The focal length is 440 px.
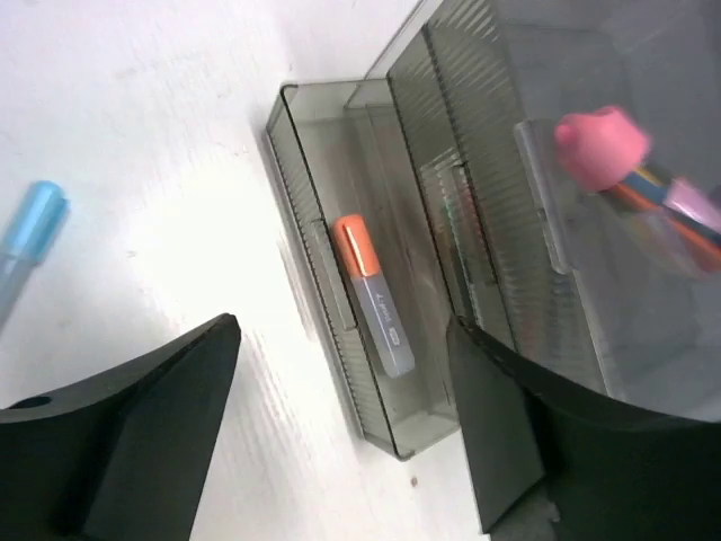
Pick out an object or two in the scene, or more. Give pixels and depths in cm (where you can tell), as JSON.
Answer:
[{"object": "orange-capped clear pen", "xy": [372, 295]}, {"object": "pink-red tube", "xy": [603, 148], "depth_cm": 23.8}]

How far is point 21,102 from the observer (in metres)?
0.260

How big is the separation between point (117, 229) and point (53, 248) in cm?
3.6

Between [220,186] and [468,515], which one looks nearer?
[220,186]

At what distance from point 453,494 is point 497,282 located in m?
0.189

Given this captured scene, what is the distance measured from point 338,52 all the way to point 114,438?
34.4 centimetres

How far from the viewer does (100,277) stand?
10.40 inches

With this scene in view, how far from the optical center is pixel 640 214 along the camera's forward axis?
0.826ft

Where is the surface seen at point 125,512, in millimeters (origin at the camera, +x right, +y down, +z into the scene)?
(-44, 44, 82)

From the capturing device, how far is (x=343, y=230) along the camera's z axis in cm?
30.7

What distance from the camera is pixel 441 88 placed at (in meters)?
0.249

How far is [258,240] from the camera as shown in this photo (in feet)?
1.002

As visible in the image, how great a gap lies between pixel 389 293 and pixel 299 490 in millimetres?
147

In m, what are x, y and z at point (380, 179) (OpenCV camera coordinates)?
(0.015, -0.077, 0.348)

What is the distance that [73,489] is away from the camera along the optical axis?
67 millimetres

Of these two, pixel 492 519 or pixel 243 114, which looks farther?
pixel 243 114

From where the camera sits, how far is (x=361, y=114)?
0.347 metres
